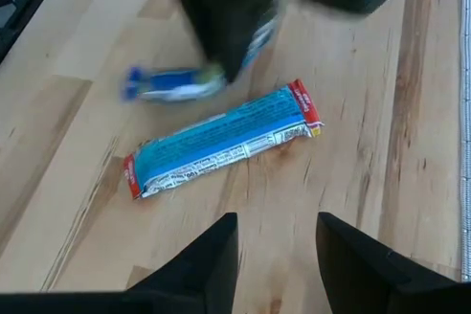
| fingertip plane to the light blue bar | 8.5 cm. |
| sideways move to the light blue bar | Left: 2.5 cm. |
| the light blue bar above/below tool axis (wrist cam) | Up: 0.8 cm. |
